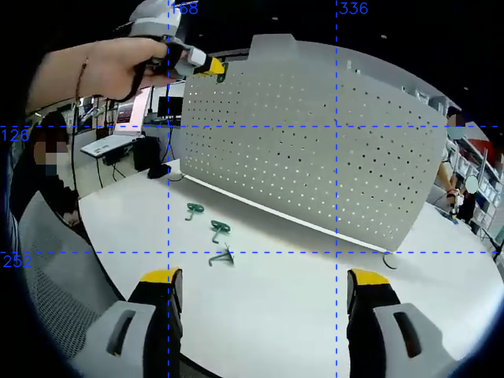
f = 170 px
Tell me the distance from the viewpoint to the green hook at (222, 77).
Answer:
24 centimeters
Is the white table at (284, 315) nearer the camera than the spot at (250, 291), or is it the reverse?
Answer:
The white table at (284, 315)
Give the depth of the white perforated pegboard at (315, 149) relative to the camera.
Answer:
33 centimeters
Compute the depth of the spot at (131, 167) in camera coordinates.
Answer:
230 centimeters
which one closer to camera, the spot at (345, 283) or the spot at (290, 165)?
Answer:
The spot at (345, 283)
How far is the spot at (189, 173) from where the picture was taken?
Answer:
53 centimeters
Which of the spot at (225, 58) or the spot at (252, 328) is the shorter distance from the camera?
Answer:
The spot at (252, 328)
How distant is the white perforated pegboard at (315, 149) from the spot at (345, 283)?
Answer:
27 centimeters
